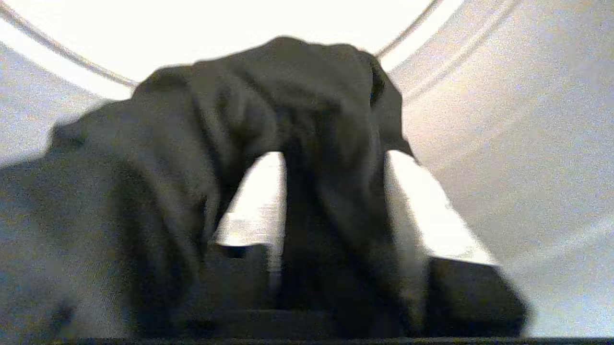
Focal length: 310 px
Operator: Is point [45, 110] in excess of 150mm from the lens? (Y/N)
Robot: Y.
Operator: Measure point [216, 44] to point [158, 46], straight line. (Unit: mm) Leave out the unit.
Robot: 77
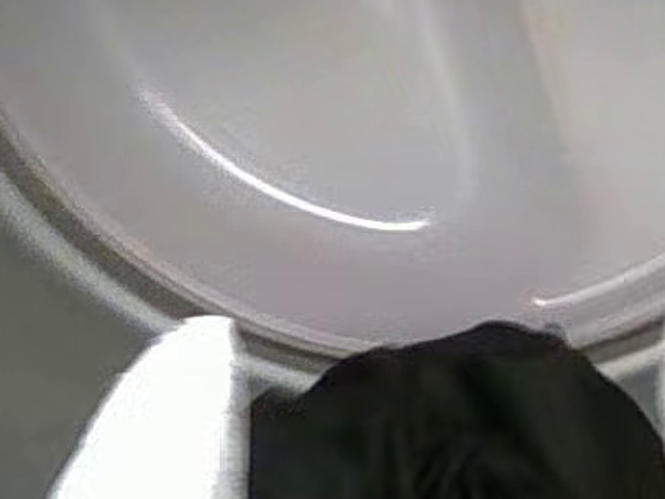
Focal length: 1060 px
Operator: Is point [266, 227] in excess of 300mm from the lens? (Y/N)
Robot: Y.
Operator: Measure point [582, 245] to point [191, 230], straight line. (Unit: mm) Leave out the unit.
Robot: 249
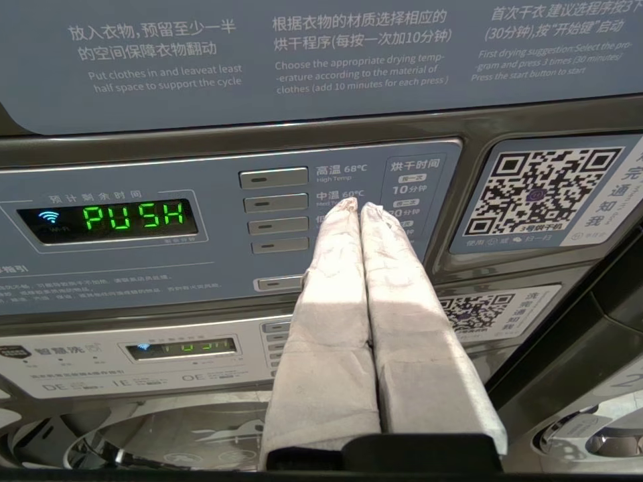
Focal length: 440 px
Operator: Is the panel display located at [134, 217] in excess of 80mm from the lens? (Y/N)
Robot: Y.
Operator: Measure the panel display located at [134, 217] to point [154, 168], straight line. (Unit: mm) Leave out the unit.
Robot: 31
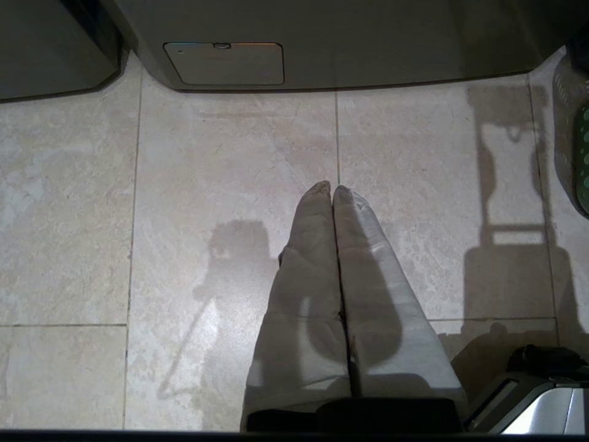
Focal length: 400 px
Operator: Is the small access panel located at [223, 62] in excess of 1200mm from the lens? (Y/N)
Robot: N.
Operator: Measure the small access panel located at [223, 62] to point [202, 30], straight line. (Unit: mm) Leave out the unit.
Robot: 67
